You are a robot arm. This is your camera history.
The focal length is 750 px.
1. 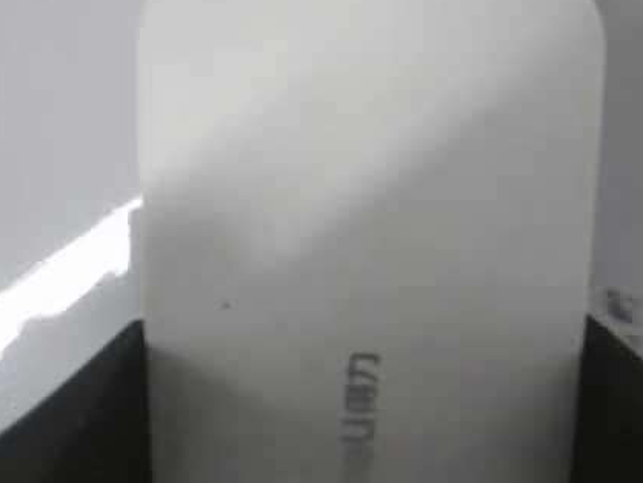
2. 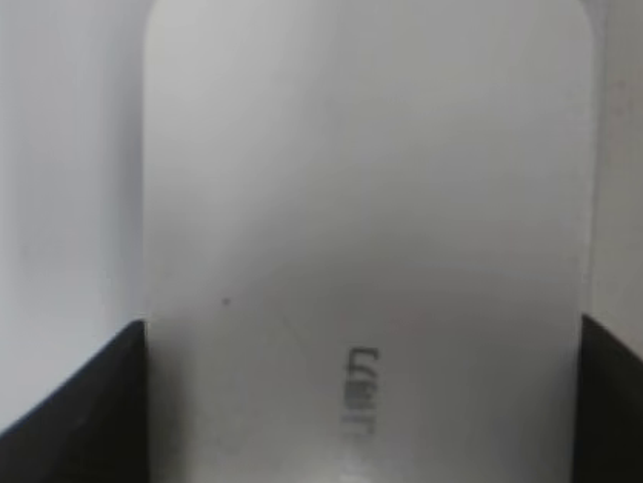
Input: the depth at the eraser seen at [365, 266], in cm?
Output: 10.5 centimeters
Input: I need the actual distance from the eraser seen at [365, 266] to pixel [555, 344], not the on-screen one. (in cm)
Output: 2.9 centimeters
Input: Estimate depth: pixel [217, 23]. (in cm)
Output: 10.2 centimeters
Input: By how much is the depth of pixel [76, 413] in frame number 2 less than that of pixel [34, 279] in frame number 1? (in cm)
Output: 6.5 centimeters
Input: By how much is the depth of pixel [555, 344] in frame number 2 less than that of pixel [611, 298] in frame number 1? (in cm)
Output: 4.1 centimeters
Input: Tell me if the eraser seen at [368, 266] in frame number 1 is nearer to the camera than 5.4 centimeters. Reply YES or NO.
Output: NO
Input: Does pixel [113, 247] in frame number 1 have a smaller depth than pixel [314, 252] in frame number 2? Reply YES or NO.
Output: NO
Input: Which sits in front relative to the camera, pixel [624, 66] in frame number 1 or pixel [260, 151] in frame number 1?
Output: pixel [260, 151] in frame number 1
